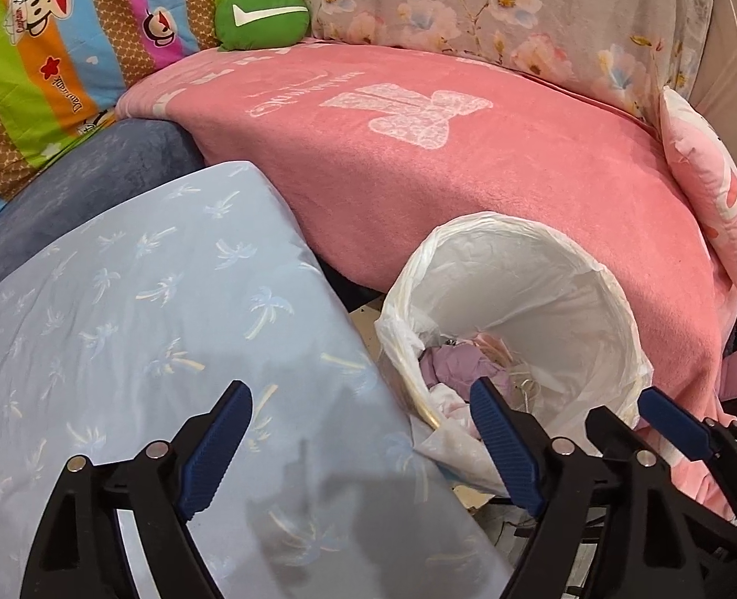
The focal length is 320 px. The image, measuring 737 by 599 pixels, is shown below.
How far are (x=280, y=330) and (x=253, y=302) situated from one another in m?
0.039

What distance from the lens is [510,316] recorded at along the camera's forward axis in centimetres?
39.5

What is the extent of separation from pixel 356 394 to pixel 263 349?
0.263ft

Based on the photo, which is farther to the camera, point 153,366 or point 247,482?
point 153,366

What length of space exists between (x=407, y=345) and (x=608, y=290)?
8.74 inches

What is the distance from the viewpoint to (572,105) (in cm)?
53.9

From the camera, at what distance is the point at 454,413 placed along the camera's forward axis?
349 millimetres

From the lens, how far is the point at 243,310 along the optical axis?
0.855 ft

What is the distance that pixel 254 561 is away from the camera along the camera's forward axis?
0.477 feet

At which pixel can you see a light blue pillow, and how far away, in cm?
(144, 319), 24.9 cm

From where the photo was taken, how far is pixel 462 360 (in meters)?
0.401

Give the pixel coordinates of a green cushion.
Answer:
(263, 15)

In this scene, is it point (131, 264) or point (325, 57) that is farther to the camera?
point (325, 57)

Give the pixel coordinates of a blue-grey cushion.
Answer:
(82, 188)

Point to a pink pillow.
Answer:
(711, 188)

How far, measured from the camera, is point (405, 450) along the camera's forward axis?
0.196m

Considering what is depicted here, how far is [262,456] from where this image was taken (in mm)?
190

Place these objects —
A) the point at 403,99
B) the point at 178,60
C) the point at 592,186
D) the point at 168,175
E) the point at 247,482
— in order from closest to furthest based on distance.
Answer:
1. the point at 247,482
2. the point at 592,186
3. the point at 403,99
4. the point at 168,175
5. the point at 178,60

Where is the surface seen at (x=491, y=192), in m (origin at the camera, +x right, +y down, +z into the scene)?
(0.133, -0.114, 0.314)

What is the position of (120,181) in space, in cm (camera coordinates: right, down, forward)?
(-53.3, -25.2, 50.7)

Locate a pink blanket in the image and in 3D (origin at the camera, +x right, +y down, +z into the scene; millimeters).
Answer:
[458, 173], at (101, -140, 329)

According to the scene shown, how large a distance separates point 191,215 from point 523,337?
45.4 cm

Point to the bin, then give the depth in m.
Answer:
(616, 297), 0.252 m
